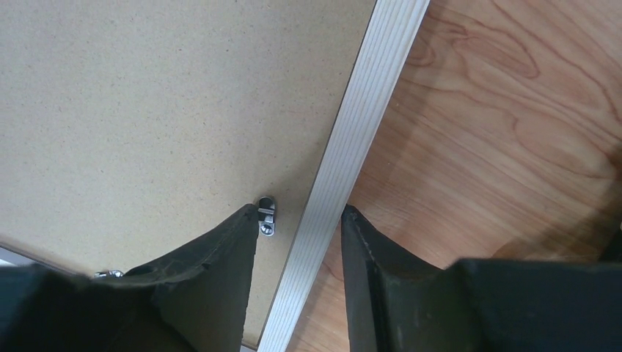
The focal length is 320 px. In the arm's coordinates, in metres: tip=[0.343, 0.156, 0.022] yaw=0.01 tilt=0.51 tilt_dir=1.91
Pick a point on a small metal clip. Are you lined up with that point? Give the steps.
Small metal clip: pixel (266, 204)
Spot straight below the gripper: (296, 209)
Error right in the picture ≈ -0.015 m
Error up in the picture ≈ 0.001 m
Picture right, in the arm's axes = (cos(yaw), sin(yaw)) = (cos(0.01), sin(0.01)) = (1.000, 0.010)
Picture up, in the arm's axes = (-sin(yaw), cos(yaw)) = (-0.010, 1.000)
Move = error right · picture right + error up · picture up = -0.015 · (1.000, 0.010) + 0.001 · (-0.010, 1.000) = (-0.015, 0.001) m
Target = tip + move = (0.343, 0.156) + (-0.015, 0.001) = (0.328, 0.157) m
Distance to move = √((-0.015)² + 0.001²) = 0.015 m
Lined up (within 0.02 m)? 0.015 < 0.02, so yes
